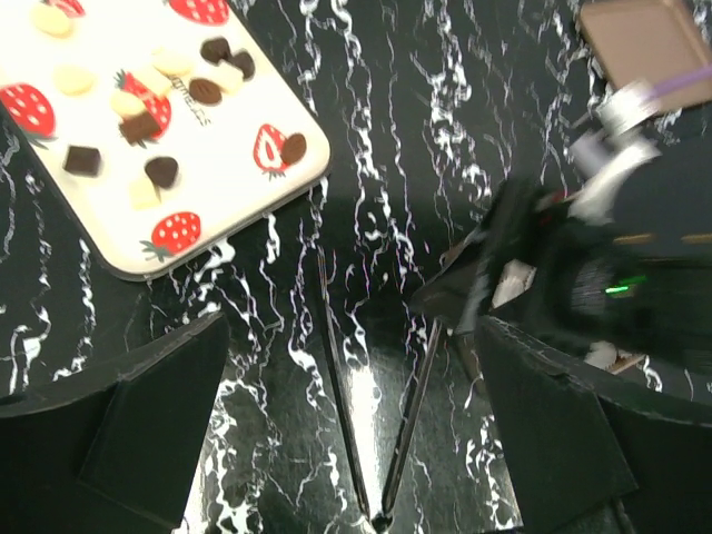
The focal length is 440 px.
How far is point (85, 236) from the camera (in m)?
0.406
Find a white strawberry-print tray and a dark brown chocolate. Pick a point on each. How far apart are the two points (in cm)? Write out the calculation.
White strawberry-print tray: pixel (226, 145), depth ≈ 46.5 cm
Dark brown chocolate: pixel (82, 161), depth ≈ 41.9 cm
Gap across the image ≈ 13.1 cm
Depth gap = 46.5 - 41.9 = 4.6 cm
Straight-line distance = sqrt(gap across the image^2 + depth gap^2) = sqrt(13.1^2 + 4.6^2) = 13.9 cm
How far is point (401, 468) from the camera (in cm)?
42.1
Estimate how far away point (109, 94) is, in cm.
45.5
